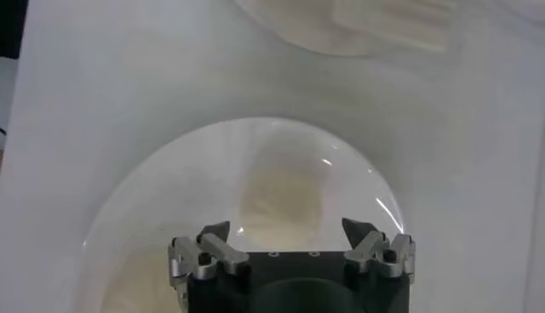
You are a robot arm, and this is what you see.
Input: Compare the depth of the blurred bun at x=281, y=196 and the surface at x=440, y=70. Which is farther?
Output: the surface at x=440, y=70
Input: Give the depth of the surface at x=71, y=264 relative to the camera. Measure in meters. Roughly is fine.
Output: 0.24 meters
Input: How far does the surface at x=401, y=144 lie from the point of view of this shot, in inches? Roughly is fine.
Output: 13 inches
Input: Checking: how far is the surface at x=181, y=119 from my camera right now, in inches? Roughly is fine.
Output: 10 inches
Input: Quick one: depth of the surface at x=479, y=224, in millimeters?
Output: 348 millimeters
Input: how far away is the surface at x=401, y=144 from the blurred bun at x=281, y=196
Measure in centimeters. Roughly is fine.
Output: 15 centimeters
